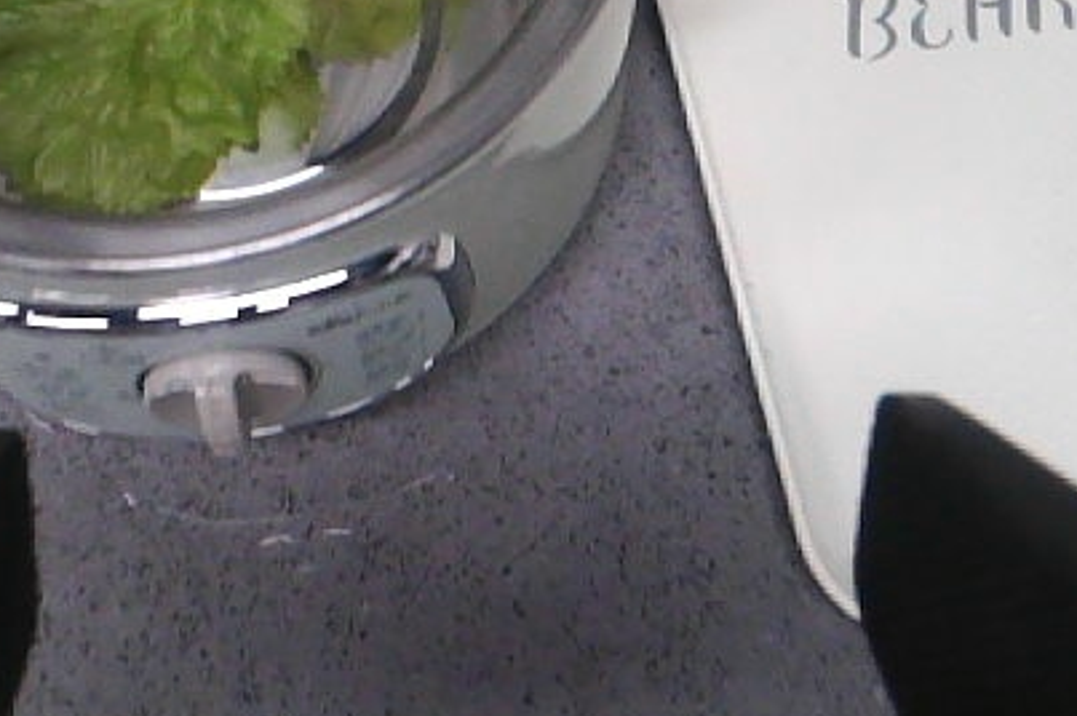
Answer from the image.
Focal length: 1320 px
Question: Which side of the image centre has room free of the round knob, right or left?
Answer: Right.

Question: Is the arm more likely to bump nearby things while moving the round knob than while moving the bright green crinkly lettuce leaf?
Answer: No.

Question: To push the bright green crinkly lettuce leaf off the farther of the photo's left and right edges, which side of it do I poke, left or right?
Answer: Left.

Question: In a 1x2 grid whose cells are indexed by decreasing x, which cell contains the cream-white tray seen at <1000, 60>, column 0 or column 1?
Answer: Column 0.

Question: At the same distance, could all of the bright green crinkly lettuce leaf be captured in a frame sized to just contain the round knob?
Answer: No.

